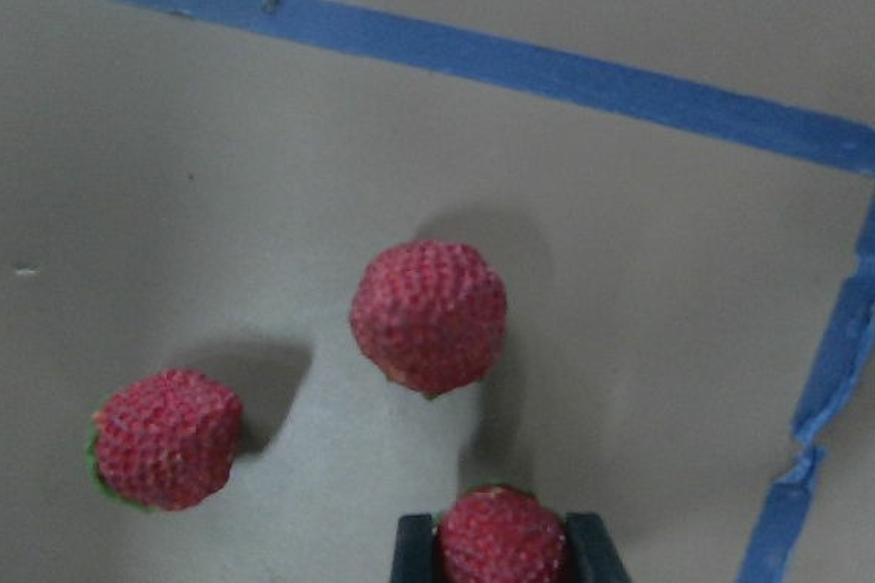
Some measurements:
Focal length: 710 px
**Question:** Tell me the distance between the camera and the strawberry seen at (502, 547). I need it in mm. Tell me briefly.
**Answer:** Around 139 mm.

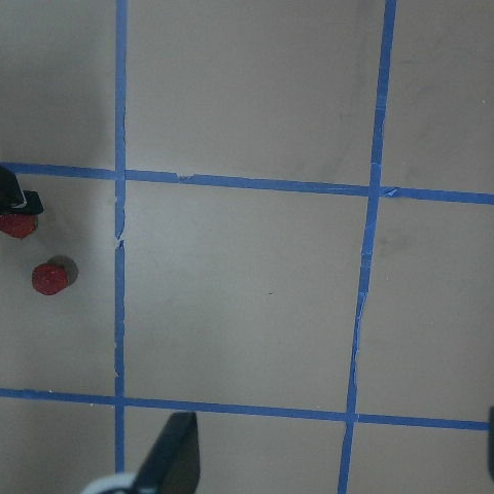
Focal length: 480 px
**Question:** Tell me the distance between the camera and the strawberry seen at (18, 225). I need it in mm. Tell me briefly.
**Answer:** Around 430 mm.

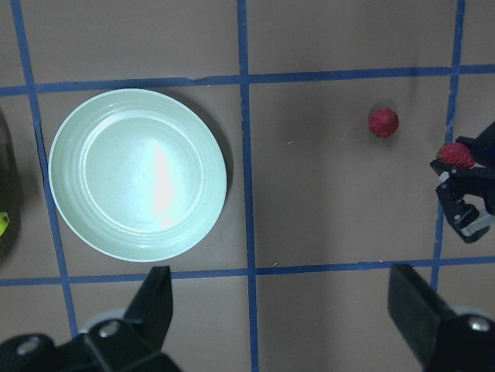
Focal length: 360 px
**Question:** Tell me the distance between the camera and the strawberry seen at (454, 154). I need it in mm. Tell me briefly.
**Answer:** Around 315 mm.

